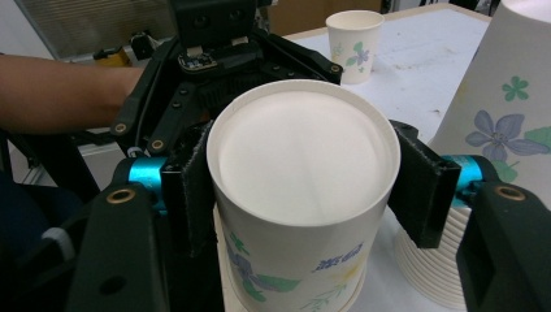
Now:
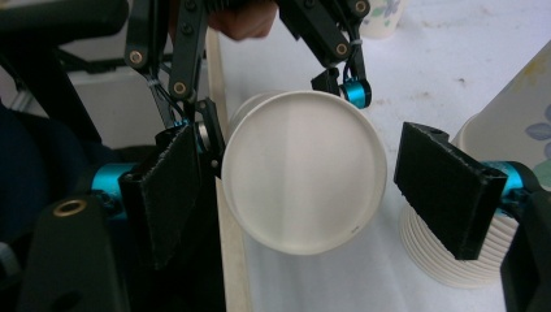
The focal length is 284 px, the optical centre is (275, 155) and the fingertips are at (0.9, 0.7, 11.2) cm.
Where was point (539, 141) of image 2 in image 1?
[477, 147]
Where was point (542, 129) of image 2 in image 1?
[477, 137]
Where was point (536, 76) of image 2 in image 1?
[461, 94]
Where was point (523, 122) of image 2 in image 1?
[462, 134]
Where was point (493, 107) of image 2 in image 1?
[443, 125]
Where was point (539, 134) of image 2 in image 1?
[476, 141]
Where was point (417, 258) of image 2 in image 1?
[415, 281]
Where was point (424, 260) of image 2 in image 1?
[420, 282]
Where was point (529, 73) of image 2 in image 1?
[458, 93]
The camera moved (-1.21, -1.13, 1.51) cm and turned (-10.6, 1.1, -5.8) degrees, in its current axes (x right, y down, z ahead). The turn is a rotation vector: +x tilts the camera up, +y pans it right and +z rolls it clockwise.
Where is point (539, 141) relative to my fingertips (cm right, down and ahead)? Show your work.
In image 1: (477, 147)
Lens distortion: small
With the camera's turn undone = (477, 147) rotated by (10.6, -1.1, 5.8) degrees = (474, 115)
Shift in x = 474 - 539 = -65 px
Pixels from centre = 474 - 275 = 199 px
Depth = (focal length * move right - pixels from centre * move ahead) / shift = (284 * (-1.21) - 199 * 1.51) / (-65) = (-343.64 - 300.49) / (-65) = -644.13 / (-65) = 9.9 cm
Right of the camera = (x - centre x) * depth / focal length = (539 - 275) * 9.9 / 284 = 9.2 cm
Down from the camera = (y - centre y) * depth / focal length = (141 - 155) * 9.9 / 284 = -0.5 cm
From the fingertips = (right, down, depth) - fingertips = (9.2, -0.5, 9.9) - (0.9, 0.7, 11.2) = (8.3, -1.2, -1.3) cm
Would closing now pinch that exact spot? no
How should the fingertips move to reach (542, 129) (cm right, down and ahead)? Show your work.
In image 1: (477, 137)
Lens distortion: small
With the camera's turn undone = (477, 137) rotated by (10.6, -1.1, 5.8) degrees = (477, 104)
Shift in x = 477 - 542 = -65 px
Pixels from centre = 477 - 275 = 202 px
Depth = (focal length * move right - pixels from centre * move ahead) / shift = (284 * (-1.21) - 202 * 1.51) / (-65) = (-343.64 - 305.02) / (-65) = -648.66 / (-65) = 10.0 cm
Right of the camera = (x - centre x) * depth / focal length = (542 - 275) * 10.0 / 284 = 9.4 cm
Down from the camera = (y - centre y) * depth / focal length = (129 - 155) * 10.0 / 284 = -0.9 cm
From the fingertips = (right, down, depth) - fingertips = (9.4, -0.9, 10.0) - (0.9, 0.7, 11.2) = (8.5, -1.6, -1.2) cm
Would closing now pinch that exact spot? no
